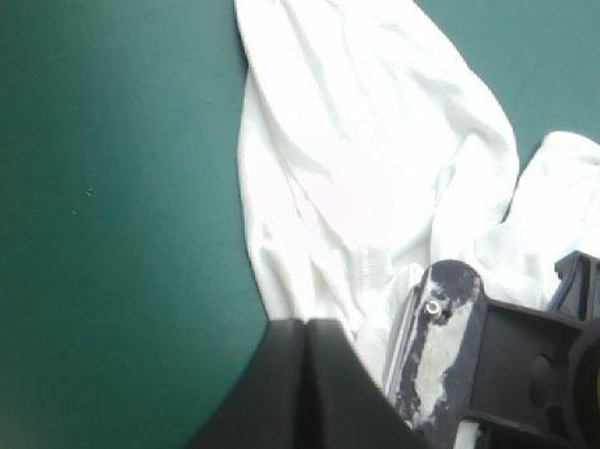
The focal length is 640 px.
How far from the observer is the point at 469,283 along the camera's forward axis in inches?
11.30

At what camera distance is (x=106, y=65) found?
394mm

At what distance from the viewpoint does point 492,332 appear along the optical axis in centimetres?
28.5

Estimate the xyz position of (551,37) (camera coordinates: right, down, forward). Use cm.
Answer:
(16.5, -12.4, 42.1)

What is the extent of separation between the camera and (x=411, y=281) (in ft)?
1.234

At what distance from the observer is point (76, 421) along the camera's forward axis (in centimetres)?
35.3

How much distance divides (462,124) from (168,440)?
0.252m

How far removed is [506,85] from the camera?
0.411 meters

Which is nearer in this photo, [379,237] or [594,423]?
[594,423]

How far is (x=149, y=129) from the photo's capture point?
1.274 feet

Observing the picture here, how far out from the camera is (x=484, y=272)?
38.4cm

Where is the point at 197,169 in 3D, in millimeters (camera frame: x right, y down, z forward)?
(-62, -33, 385)

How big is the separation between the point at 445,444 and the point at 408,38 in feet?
0.826

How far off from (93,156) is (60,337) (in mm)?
105

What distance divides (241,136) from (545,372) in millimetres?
209

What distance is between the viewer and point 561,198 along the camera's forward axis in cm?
39.8

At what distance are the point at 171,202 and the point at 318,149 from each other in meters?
0.093

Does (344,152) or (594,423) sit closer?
(594,423)

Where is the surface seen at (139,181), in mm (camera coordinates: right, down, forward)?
(-95, -26, 381)

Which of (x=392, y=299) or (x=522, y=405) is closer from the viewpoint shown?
(x=522, y=405)

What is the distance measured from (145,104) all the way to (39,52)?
72 millimetres
